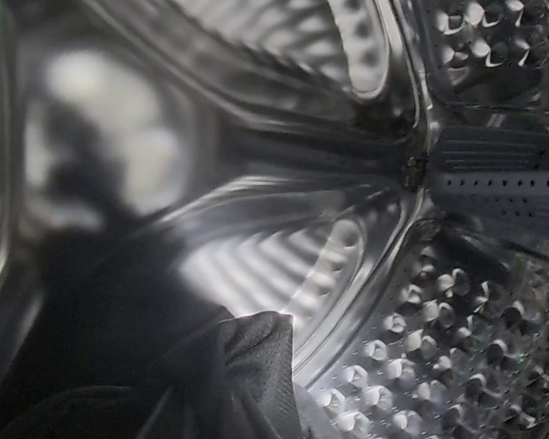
Camera-to-spot at pixel (309, 288) range? Measure in cm. Tell me briefly.
=> Roughly 27.3 centimeters from the viewpoint.
Is the spot at pixel (158, 76) or the spot at pixel (477, 384) the nearer one? Answer in a sentence.
=> It's the spot at pixel (158, 76).
Compute the depth of the spot at pixel (392, 38) in camera coordinates. Measure in cm. Tell me briefly.
=> Roughly 25.1 centimeters from the viewpoint.
camera to the spot at pixel (170, 4) distance pls
Measure in cm. Tell me briefly.
=> 12.7 centimeters.
